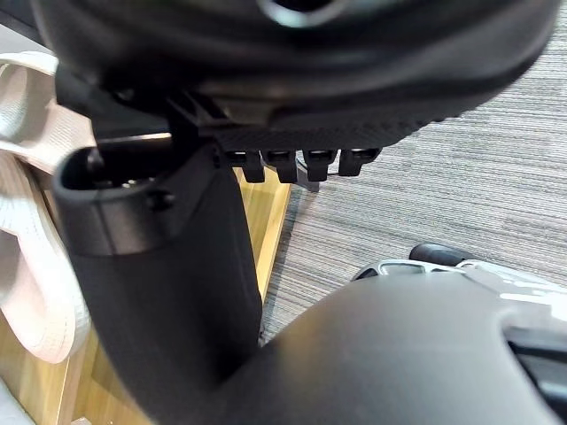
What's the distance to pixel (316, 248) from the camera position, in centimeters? 59.6 cm
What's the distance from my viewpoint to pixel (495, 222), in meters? 0.461 m
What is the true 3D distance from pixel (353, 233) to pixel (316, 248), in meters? 0.088 m
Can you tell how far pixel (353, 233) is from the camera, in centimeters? 56.5 cm
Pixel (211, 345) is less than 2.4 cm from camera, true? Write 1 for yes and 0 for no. 0
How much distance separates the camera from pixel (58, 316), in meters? 0.197 m
